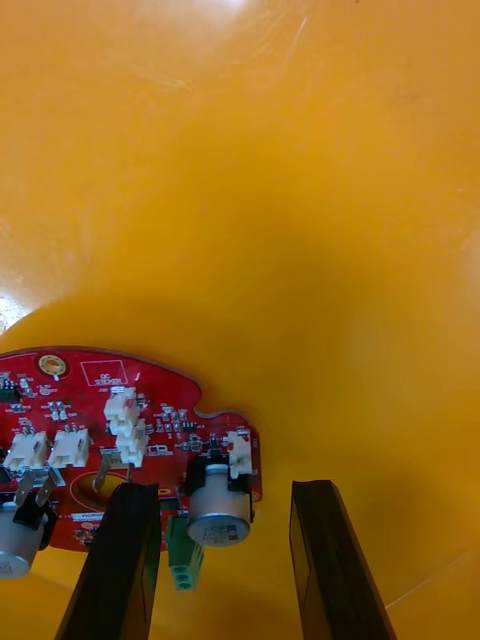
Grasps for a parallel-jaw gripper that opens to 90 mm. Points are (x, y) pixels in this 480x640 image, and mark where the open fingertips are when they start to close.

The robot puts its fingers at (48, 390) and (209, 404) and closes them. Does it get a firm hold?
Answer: Yes

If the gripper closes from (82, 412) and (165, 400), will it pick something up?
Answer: Yes

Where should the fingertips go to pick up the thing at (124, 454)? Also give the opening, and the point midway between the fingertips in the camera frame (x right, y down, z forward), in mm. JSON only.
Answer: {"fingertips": [[97, 373], [156, 460]], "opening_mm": 32, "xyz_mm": [-24, 27, 95]}

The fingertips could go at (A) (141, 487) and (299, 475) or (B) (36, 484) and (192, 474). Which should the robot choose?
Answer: A

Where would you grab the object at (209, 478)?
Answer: [[116, 494], [327, 472]]

